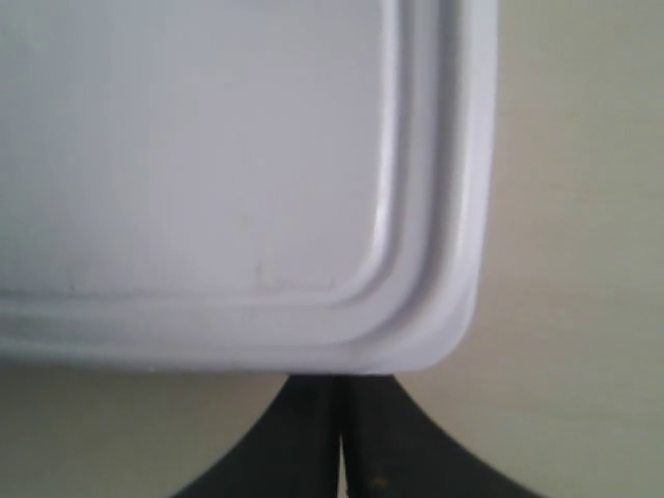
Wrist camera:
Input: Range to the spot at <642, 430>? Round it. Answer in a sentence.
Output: In this image, the depth of the spot at <642, 430> is roughly 14 cm.
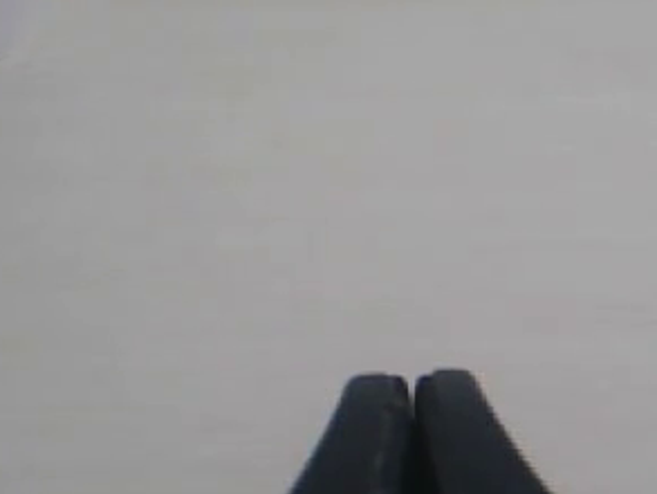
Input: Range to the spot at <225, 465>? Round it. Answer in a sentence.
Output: In this image, the depth of the spot at <225, 465> is roughly 38 cm.
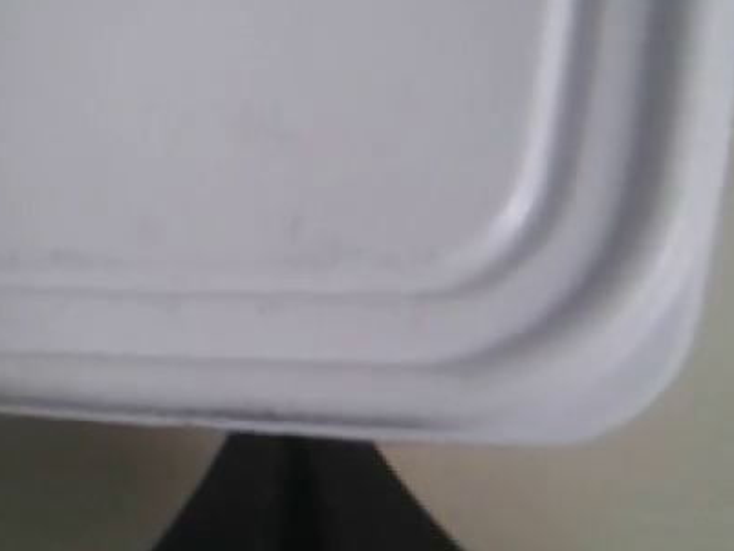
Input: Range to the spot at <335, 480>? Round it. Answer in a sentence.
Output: In this image, the depth of the spot at <335, 480> is roughly 9 cm.
